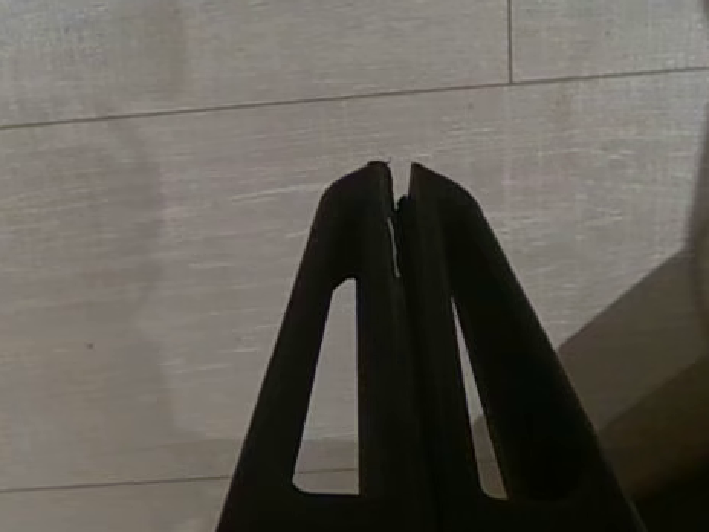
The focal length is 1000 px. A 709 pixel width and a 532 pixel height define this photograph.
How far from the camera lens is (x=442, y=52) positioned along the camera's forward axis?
42.4cm

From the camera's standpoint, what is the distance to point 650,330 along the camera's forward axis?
1.594ft

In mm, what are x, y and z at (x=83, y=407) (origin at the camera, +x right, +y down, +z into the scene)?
(-137, 70, 496)

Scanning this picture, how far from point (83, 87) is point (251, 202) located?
0.09 metres

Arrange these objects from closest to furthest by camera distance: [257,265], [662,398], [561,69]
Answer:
[561,69]
[257,265]
[662,398]

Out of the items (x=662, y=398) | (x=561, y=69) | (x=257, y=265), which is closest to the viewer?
(x=561, y=69)

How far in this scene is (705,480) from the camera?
517mm

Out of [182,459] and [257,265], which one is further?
[182,459]

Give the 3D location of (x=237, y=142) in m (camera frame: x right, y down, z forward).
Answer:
(-0.052, -0.055, 0.438)

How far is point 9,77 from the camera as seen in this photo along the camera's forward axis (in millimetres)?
423

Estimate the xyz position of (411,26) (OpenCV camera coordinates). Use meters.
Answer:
(0.024, -0.102, 0.419)

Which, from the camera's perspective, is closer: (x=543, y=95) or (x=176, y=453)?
(x=543, y=95)

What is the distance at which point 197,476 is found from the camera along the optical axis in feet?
1.69

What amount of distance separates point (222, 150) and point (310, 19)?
0.07 metres

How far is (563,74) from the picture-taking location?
0.43 metres

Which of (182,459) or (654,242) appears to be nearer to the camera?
(654,242)

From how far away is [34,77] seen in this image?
423 mm

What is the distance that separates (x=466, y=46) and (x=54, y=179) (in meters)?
0.19

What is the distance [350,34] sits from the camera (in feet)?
1.38

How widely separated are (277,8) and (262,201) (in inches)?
3.44

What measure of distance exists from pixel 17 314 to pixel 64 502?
0.11 m

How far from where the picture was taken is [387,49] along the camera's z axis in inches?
16.65

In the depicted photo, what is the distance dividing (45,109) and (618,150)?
254 mm
